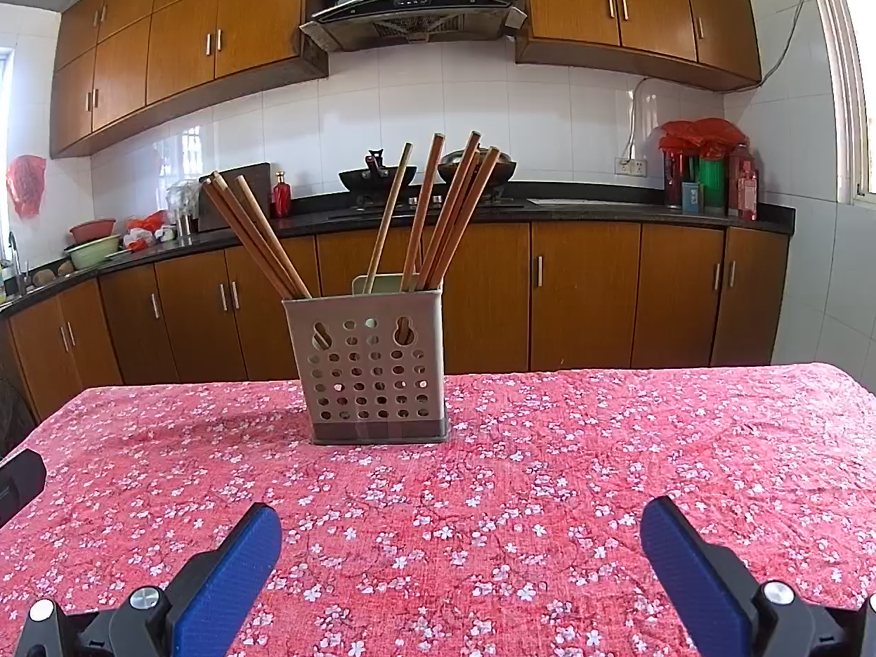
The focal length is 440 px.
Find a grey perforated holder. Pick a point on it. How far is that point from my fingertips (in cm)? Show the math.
Where the fingertips would meet: at (465, 500), depth ≈ 12.9 cm
Grey perforated holder: at (367, 352), depth ≈ 35.5 cm
Forward = object depth - fingertip depth = 35.5 - 12.9 = 22.6 cm
Right of the fingertips ≈ -8.0 cm
Down from the fingertips ≈ -6.0 cm
Total distance = sqrt(forward^2 + right^2 + down^2) = sqrt(22.6^2 + (-8.0)^2 + (-6.0)^2) = 24.7 cm
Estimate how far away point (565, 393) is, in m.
0.47
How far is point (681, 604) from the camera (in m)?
0.08
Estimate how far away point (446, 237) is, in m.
0.31
